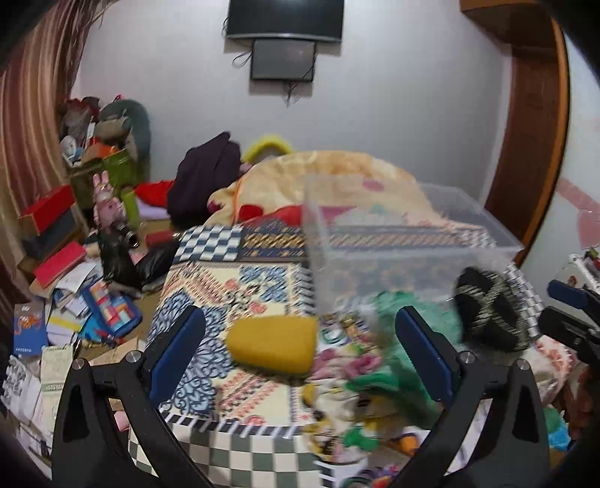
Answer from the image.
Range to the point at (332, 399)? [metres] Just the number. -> 0.128
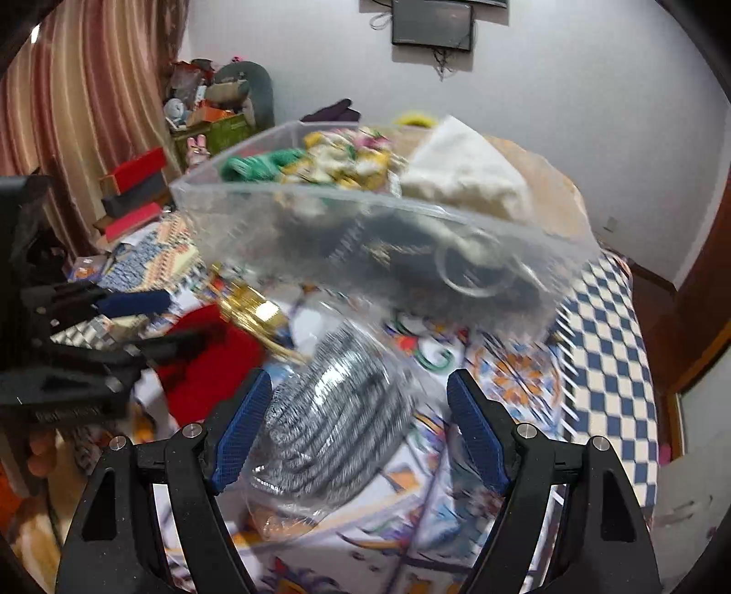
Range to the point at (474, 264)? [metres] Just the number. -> 0.122
